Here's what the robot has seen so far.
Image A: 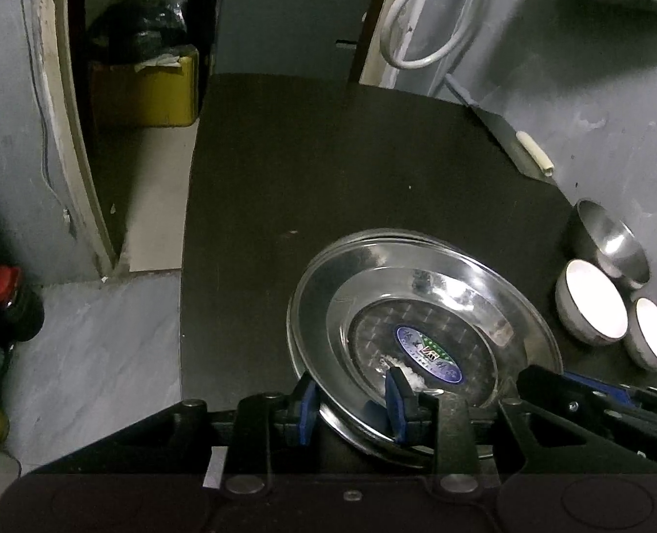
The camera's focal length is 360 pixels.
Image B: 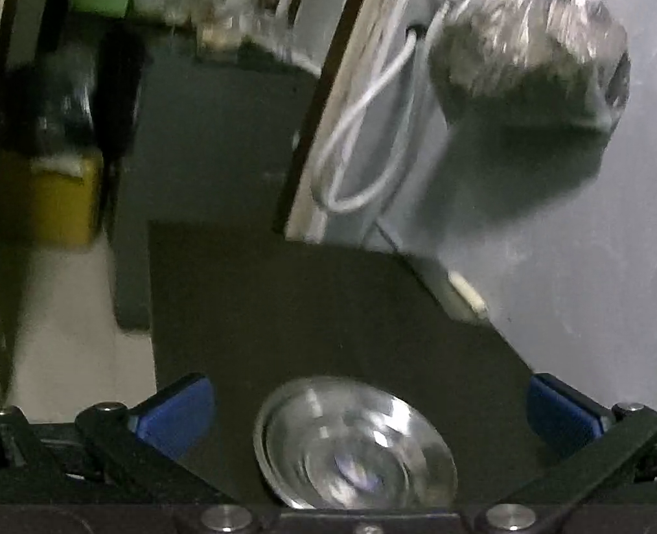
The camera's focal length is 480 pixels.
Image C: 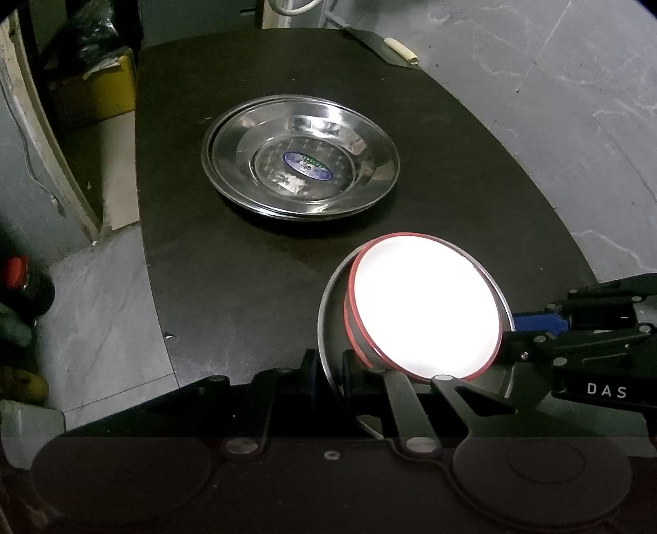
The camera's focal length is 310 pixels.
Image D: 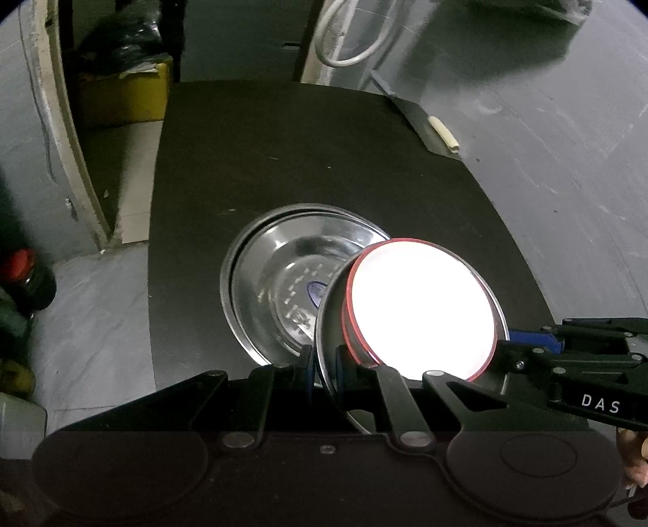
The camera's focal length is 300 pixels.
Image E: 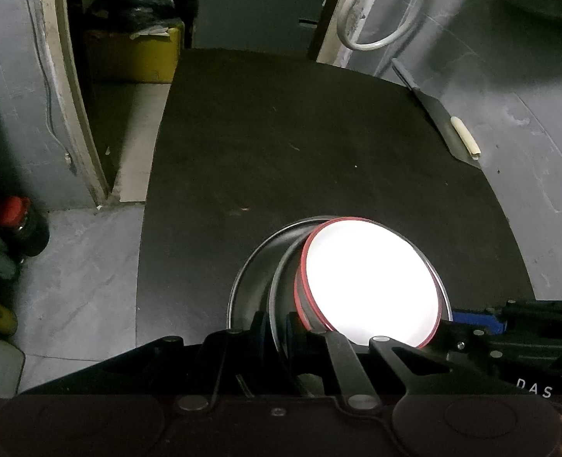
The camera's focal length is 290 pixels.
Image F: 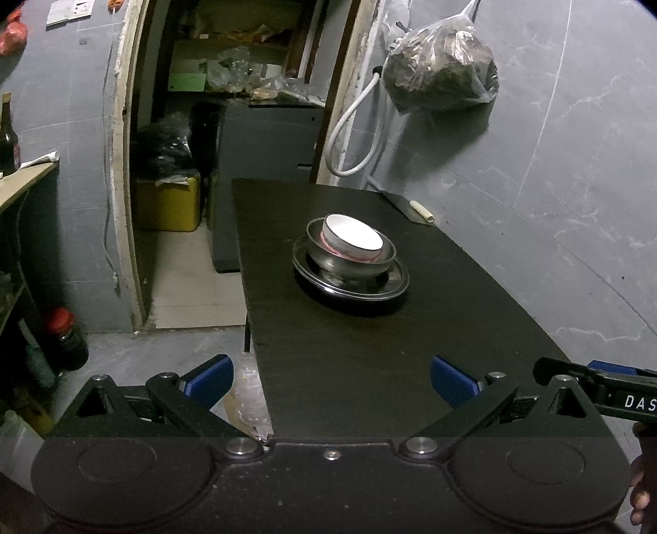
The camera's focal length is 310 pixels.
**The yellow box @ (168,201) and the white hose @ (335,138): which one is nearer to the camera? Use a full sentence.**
Of the yellow box @ (168,201) and the white hose @ (335,138), the camera is closer to the white hose.

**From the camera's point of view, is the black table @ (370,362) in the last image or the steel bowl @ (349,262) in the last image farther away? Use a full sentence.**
Between the steel bowl @ (349,262) in the last image and the black table @ (370,362) in the last image, the object deeper in the scene is the steel bowl.

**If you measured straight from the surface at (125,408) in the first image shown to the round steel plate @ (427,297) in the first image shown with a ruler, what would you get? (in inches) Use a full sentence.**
As the crow flies, the surface at (125,408) in the first image shown to the round steel plate @ (427,297) in the first image shown is 37.6 inches.

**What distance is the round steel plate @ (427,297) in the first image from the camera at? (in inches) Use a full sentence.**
Along the camera's viewing axis, the round steel plate @ (427,297) in the first image is 7.9 inches out.

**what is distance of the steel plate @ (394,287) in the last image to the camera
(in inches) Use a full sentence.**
The z-distance from the camera to the steel plate @ (394,287) in the last image is 16.2 inches.

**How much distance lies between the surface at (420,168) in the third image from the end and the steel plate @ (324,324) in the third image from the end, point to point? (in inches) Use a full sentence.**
In the real scene, the surface at (420,168) in the third image from the end and the steel plate @ (324,324) in the third image from the end are separated by 14.4 inches, point to point.

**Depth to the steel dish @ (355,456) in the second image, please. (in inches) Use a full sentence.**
The z-distance from the camera to the steel dish @ (355,456) in the second image is 15.2 inches.

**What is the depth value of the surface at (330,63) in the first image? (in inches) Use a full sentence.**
The surface at (330,63) in the first image sits 41.6 inches from the camera.

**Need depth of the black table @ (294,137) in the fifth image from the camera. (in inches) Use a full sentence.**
The camera sees the black table @ (294,137) in the fifth image at a depth of 12.1 inches.

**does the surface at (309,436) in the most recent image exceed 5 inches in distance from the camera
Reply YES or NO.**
YES

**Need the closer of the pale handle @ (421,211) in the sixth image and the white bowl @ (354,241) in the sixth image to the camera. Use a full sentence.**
When the pale handle @ (421,211) in the sixth image and the white bowl @ (354,241) in the sixth image are compared by distance to the camera, the closer is the white bowl.

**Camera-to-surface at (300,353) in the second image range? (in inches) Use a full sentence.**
The surface at (300,353) in the second image appears at a camera distance of 19.9 inches.

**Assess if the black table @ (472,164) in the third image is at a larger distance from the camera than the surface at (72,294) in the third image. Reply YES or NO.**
NO

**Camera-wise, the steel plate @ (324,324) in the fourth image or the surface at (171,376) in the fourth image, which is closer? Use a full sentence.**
Comparing how far the steel plate @ (324,324) in the fourth image and the surface at (171,376) in the fourth image are from the camera, the nearer is the steel plate @ (324,324) in the fourth image.

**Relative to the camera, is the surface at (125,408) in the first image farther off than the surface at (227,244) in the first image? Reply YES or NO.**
YES

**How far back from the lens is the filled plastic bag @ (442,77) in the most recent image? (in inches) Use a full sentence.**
The filled plastic bag @ (442,77) in the most recent image is at a depth of 20.1 inches.

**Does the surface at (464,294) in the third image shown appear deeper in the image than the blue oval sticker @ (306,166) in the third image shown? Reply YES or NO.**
NO

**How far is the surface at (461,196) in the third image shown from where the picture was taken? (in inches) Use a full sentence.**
The surface at (461,196) in the third image shown lies at roughly 12.1 inches from the camera.

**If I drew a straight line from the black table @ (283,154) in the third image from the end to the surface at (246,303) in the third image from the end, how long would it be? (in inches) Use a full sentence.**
The distance of the black table @ (283,154) in the third image from the end from the surface at (246,303) in the third image from the end is about 8.6 inches.

